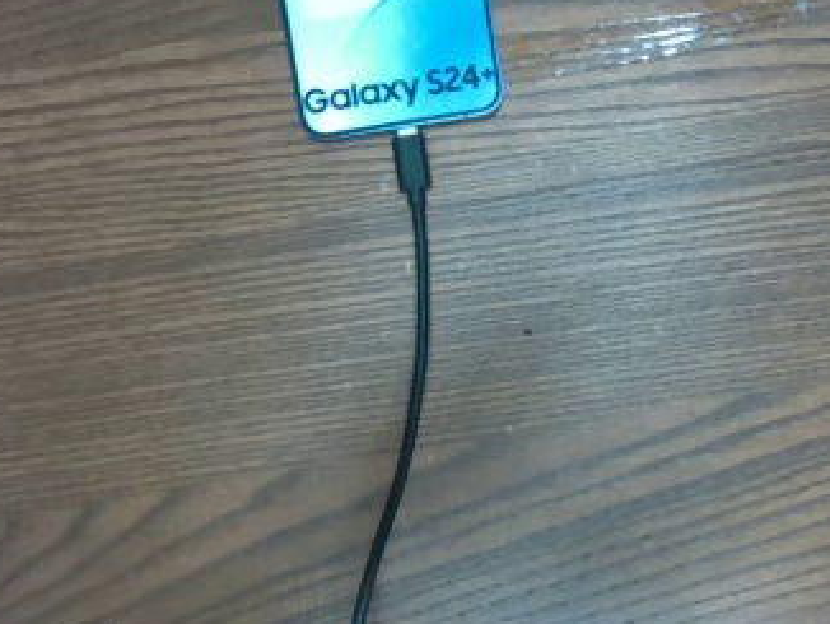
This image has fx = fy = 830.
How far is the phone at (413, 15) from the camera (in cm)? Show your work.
Actual size ≈ 7.3 cm
Endpoints: (289, 35), (487, 4)
Size in the image = √((487 - 289)² + (35 - 4)²) = 200 px
Distance = focal length · actual size / size in the image = 830 · 7.3 / 200 = 30.3 cm
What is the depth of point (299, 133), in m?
0.309
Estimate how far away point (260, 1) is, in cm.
30.5
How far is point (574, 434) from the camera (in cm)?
32.1
